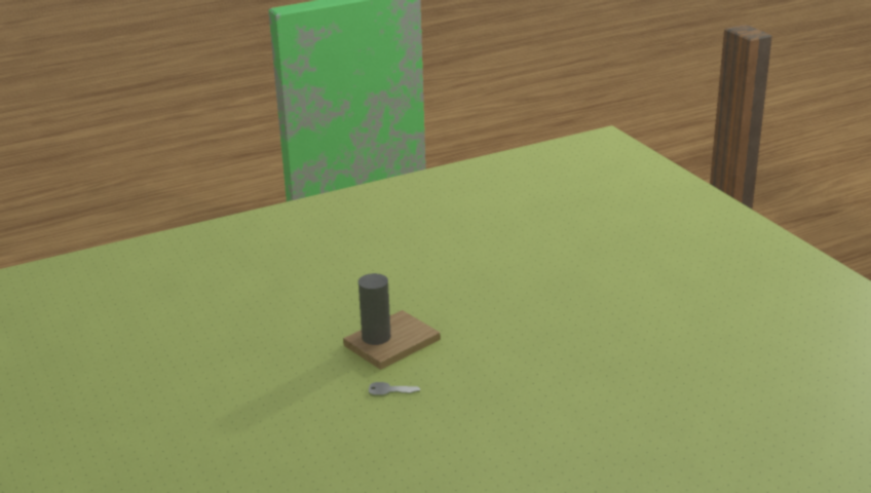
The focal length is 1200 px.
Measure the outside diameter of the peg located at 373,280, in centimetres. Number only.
3
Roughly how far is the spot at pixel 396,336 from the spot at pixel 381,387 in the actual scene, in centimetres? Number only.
8
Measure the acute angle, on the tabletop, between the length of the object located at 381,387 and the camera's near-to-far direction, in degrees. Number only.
85
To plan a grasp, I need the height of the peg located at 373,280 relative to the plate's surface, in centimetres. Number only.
6
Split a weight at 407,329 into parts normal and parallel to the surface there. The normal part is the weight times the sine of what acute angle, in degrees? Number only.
90
